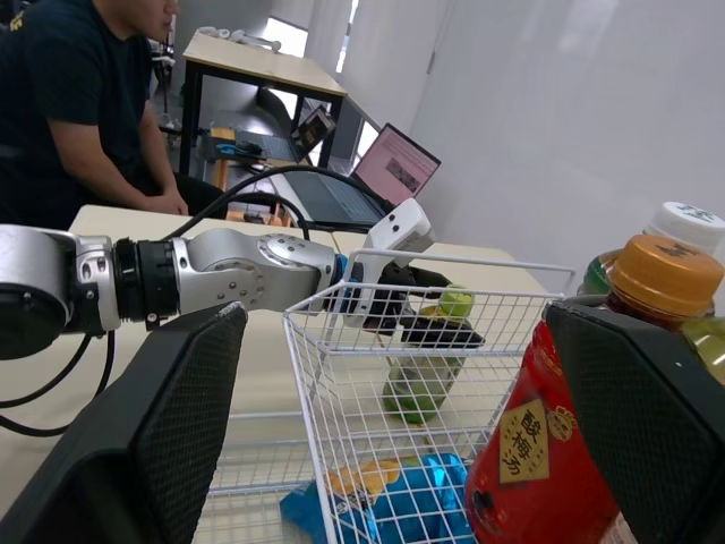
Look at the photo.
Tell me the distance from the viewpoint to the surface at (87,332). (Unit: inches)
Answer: roughly 11.4 inches
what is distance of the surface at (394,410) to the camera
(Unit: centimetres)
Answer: roughly 46.3 centimetres
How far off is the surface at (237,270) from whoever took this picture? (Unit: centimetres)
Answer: roughly 31.5 centimetres
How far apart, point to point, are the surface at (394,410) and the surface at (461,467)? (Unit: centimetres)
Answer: roughly 17.6 centimetres
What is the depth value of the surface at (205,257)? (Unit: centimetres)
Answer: roughly 30.9 centimetres
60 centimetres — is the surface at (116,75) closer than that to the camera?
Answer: no
